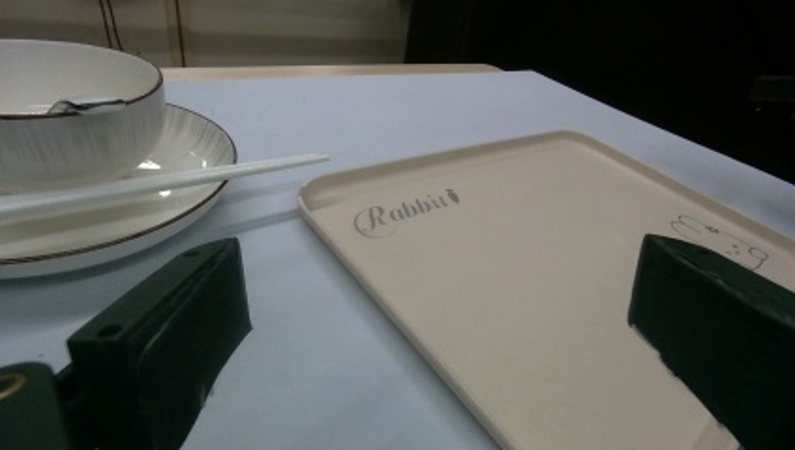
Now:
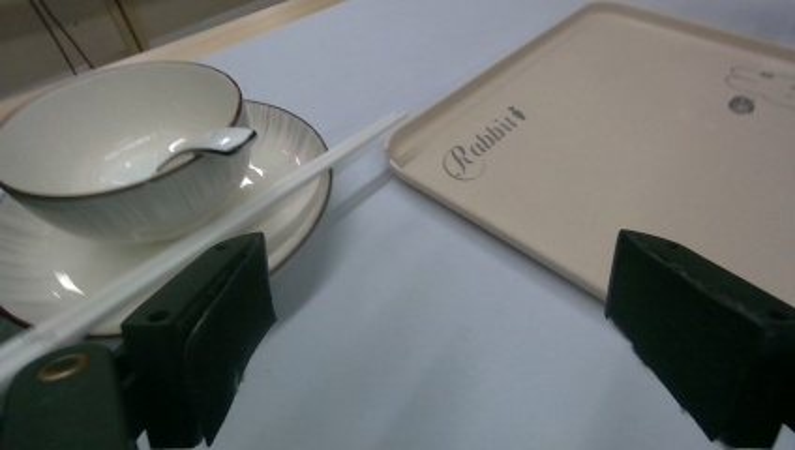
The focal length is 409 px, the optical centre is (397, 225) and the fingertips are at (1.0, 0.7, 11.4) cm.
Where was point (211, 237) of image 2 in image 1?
[65, 202]
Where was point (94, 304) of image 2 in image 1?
out of view
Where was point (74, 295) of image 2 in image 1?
out of view
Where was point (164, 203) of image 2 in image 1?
[13, 148]
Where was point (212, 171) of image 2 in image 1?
[84, 135]
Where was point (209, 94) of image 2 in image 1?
[123, 77]
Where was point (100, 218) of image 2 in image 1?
out of view
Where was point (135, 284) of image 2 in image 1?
out of view
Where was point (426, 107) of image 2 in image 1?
[363, 166]
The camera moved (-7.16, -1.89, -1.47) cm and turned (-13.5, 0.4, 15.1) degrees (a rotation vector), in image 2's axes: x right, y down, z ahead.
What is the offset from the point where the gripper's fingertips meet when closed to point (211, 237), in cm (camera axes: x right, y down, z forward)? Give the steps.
In image 1: (65, 202)
Lens distortion: small
With the camera's turn undone = (65, 202) rotated by (13.5, -0.4, -15.1) degrees = (48, 195)
Parallax in x = 48 - 211 = -163 px
Pixels from centre = 48 - 397 = -349 px
Depth = (focal length * move right - pixels from centre * move ahead) / parallax = (409 * (-7.16) - (-349) * (-1.47)) / (-163) = (-2928.44 - 513.03) / (-163) = -3441.47 / (-163) = 21.1 cm
Right of the camera = (x - centre x) * depth / focal length = (211 - 397) * 21.1 / 409 = -9.6 cm
Down from the camera = (y - centre y) * depth / focal length = (237 - 225) * 21.1 / 409 = 0.6 cm
Offset = (right, down, depth) - fingertips = (-9.6, 0.6, 21.1) - (1.0, 0.7, 11.4) = (-10.6, -0.1, 9.7) cm
Between the fingers? no
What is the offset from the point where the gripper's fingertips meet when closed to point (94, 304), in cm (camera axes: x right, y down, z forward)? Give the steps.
In image 1: out of view, so can't triangulate
Depth by eye: about 19.6 cm
Right of the camera: about -14.7 cm
Down from the camera: about 3.9 cm
Offset = (right, down, depth) - fingertips = (-14.7, 3.9, 19.6) - (1.0, 0.7, 11.4) = (-15.7, 3.2, 8.2) cm
Between the fingers? no
